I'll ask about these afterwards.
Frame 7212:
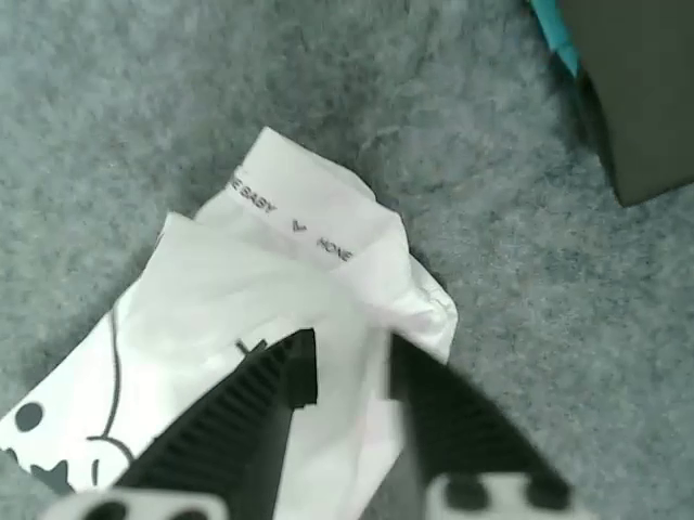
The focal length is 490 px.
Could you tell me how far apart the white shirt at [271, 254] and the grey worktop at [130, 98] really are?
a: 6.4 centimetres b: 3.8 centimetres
a
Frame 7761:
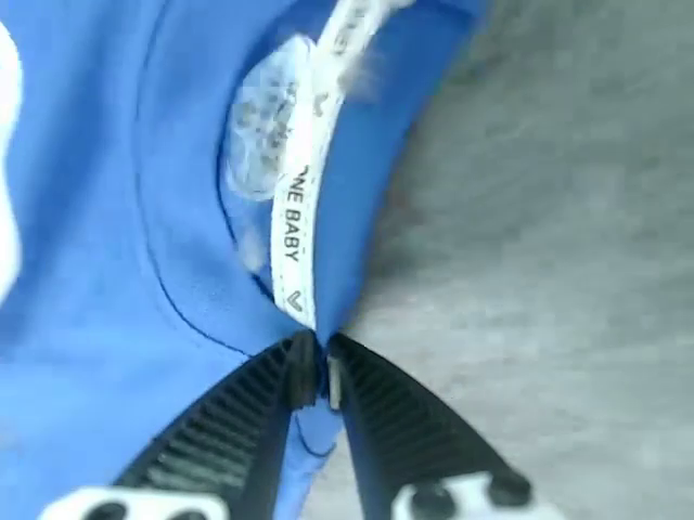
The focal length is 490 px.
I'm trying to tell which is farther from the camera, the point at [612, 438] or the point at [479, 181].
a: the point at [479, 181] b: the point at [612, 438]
b
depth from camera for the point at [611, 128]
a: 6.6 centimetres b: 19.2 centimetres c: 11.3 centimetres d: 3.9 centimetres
c
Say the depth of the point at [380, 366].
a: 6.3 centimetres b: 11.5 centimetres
b
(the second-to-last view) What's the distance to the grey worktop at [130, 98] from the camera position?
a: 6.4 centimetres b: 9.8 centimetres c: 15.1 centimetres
c
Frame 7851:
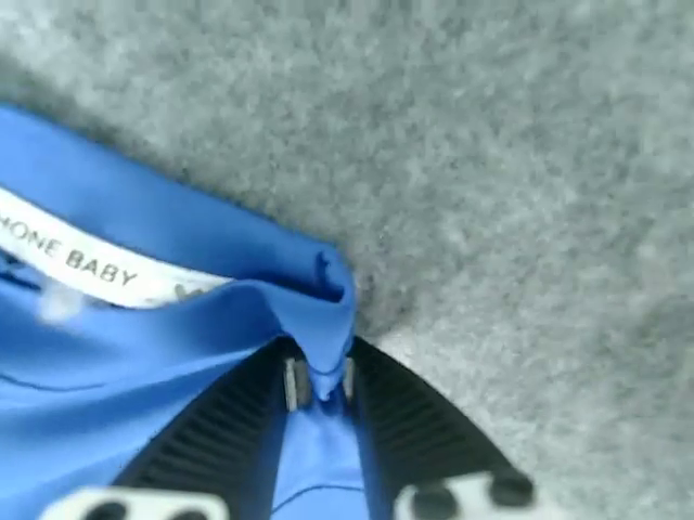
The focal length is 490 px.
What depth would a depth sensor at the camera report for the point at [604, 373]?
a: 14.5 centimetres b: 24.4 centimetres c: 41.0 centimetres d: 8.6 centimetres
a
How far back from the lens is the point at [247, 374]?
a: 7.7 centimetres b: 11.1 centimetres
b
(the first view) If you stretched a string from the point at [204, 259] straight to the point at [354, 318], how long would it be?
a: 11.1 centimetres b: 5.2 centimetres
b
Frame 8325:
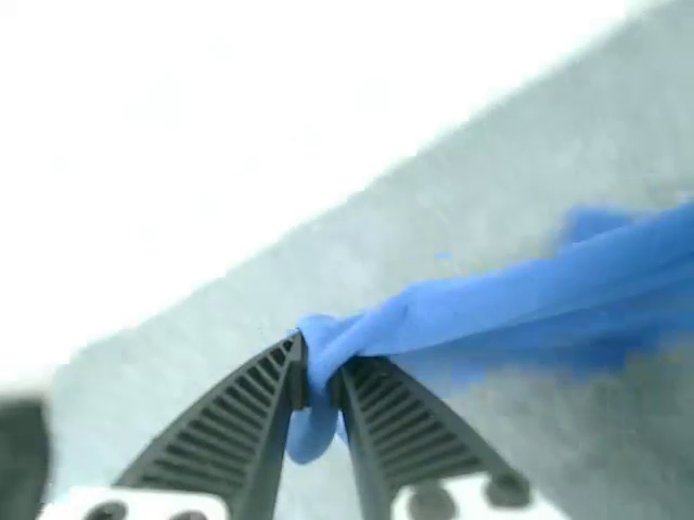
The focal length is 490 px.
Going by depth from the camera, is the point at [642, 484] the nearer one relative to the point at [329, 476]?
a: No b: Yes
b
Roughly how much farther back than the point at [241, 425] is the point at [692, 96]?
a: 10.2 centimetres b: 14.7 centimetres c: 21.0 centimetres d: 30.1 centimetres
d
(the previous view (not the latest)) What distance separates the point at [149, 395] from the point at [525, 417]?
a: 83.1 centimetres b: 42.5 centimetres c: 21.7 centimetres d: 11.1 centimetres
d
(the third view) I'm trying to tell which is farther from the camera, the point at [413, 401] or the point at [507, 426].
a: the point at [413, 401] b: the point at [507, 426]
b
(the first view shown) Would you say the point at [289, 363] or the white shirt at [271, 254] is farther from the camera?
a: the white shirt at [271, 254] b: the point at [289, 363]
a
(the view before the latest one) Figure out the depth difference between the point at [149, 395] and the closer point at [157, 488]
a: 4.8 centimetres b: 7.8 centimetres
a
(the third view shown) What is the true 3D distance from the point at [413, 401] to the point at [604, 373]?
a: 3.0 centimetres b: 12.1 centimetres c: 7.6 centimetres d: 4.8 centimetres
c
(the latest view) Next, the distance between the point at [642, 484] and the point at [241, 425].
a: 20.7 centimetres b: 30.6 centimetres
b
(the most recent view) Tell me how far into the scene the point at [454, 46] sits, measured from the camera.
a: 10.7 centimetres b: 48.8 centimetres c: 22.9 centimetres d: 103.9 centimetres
b
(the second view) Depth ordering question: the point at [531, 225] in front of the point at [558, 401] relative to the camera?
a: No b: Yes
b
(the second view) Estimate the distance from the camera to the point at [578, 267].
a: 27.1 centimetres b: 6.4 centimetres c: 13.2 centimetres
c
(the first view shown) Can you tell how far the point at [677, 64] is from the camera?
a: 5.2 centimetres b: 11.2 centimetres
b
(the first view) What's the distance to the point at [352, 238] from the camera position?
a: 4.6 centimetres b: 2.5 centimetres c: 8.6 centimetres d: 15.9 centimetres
d
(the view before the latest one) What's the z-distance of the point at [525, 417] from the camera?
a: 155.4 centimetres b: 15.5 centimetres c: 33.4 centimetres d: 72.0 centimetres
b
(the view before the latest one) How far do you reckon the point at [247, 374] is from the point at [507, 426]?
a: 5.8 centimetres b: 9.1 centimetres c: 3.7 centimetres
b
